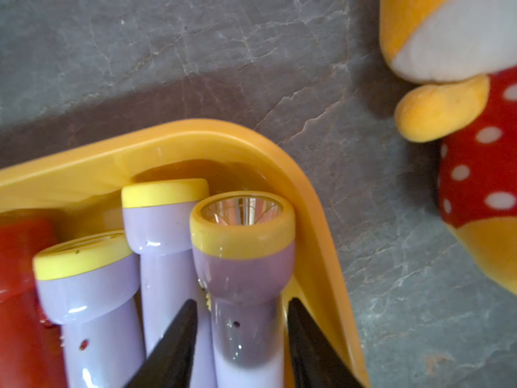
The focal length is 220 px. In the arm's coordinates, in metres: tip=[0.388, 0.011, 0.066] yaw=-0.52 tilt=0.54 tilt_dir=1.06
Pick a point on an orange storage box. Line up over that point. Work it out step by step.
Orange storage box: at (65, 188)
Going straight down, the gripper lands at: (240, 314)
Gap right in the image ≈ -0.083 m
Gap up in the image ≈ 0.052 m
Image right, in the arm's axes = (cos(yaw), sin(yaw)) = (cos(-0.52), sin(-0.52)) = (0.868, -0.497)
Image up, in the arm's axes = (-sin(yaw), cos(yaw)) = (0.497, 0.868)
Move = gap right × image right + gap up × image up = -0.083 × (0.868, -0.497) + 0.052 × (0.497, 0.868) = (-0.046, 0.086) m
New position = tip + move = (0.388, 0.011) + (-0.046, 0.086) = (0.342, 0.097) m
Length of the move = √((-0.046)² + 0.086²) = 0.098 m
Lined up before the move (within 0.02 m)? 0.098 ≥ 0.02, so no
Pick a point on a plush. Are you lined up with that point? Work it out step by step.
Plush: at (474, 49)
Going straight down, the gripper lands at: (240, 314)
Gap right in the image ≈ 0.107 m
Gap up in the image ≈ 0.112 m
Image right, in the arm's axes = (cos(yaw), sin(yaw)) = (cos(-0.52), sin(-0.52)) = (0.868, -0.497)
Image up, in the arm's axes = (-sin(yaw), cos(yaw)) = (0.497, 0.868)
Move = gap right × image right + gap up × image up = 0.107 × (0.868, -0.497) + 0.112 × (0.497, 0.868) = (0.149, 0.044) m
New position = tip + move = (0.388, 0.011) + (0.149, 0.044) = (0.537, 0.055) m
Length of the move = √(0.149² + 0.044²) = 0.155 m
Lined up (within 0.02 m)? 0.155 ≥ 0.02, so no
